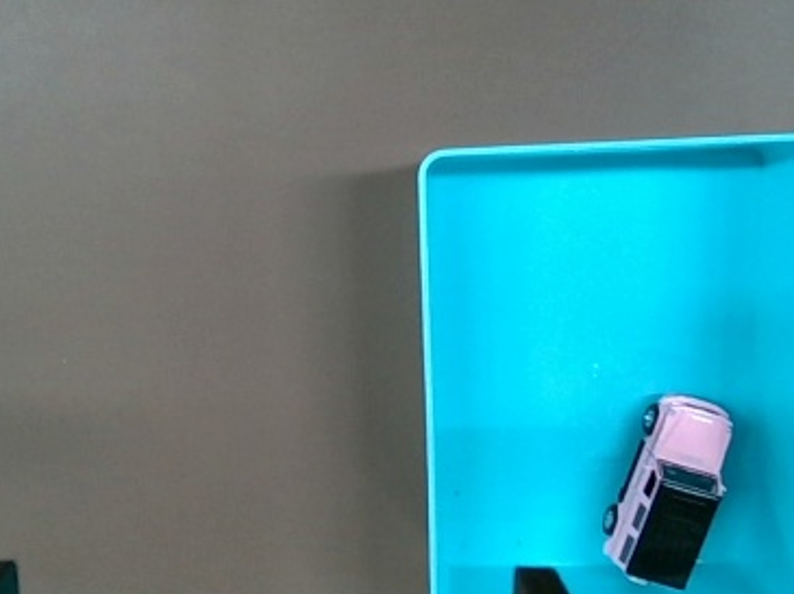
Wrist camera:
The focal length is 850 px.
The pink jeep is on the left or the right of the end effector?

Right for the pink jeep.

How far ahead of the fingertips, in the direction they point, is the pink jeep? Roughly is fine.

It's 36 centimetres.

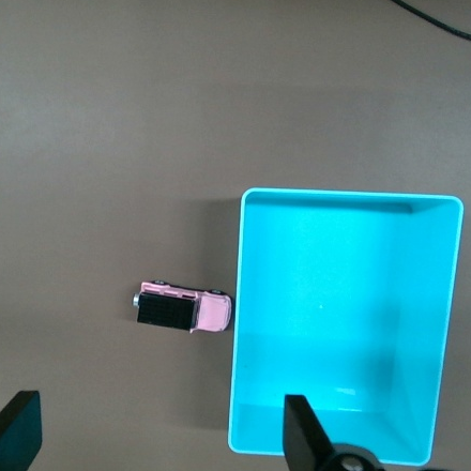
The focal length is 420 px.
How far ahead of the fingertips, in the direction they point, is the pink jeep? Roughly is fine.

It's 37 centimetres.

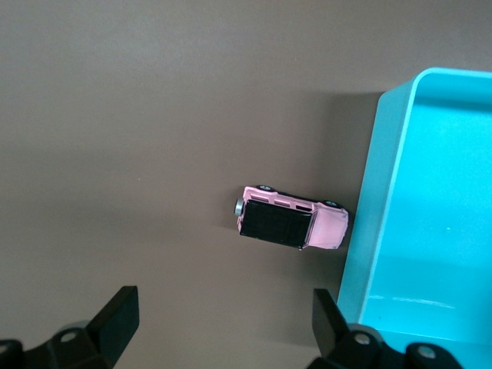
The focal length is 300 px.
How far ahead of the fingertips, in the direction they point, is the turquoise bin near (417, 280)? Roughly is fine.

It's 19 centimetres.

